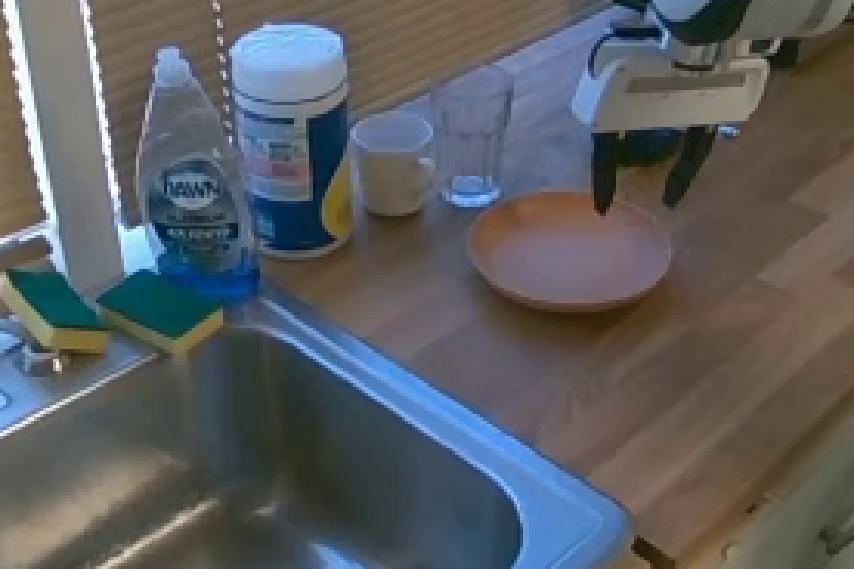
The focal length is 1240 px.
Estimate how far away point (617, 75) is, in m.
1.083
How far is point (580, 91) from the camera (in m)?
1.107
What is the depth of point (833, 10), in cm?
98.7
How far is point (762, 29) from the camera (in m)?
0.967
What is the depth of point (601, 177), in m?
1.164
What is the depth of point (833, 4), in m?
0.983
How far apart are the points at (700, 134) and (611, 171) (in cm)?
10.1
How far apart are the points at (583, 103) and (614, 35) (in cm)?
6.7
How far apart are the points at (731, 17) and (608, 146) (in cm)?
23.4
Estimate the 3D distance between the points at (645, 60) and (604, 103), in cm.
5.1
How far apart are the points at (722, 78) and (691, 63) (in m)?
0.061
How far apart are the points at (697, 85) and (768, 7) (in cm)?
19.3
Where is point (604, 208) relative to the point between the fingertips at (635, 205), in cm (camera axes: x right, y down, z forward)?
-3.6, 0.2, -3.3
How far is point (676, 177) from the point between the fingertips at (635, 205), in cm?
4.9
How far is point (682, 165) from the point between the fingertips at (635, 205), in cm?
5.9
